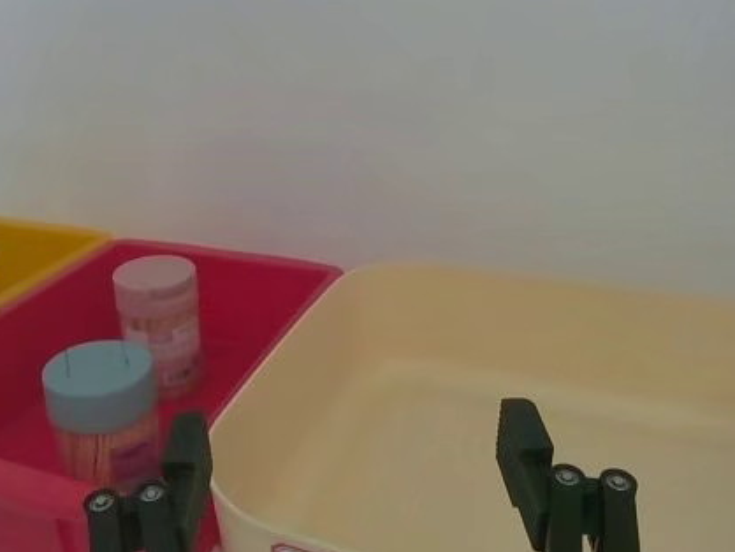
### Depth of the cream bin at [556, 368] from the viewer?
43.4 centimetres

### Depth of the spot at pixel [447, 334] from the viewer?
44.8 centimetres

### Depth of the spot at pixel [561, 494] from the viewer?
14.8 centimetres

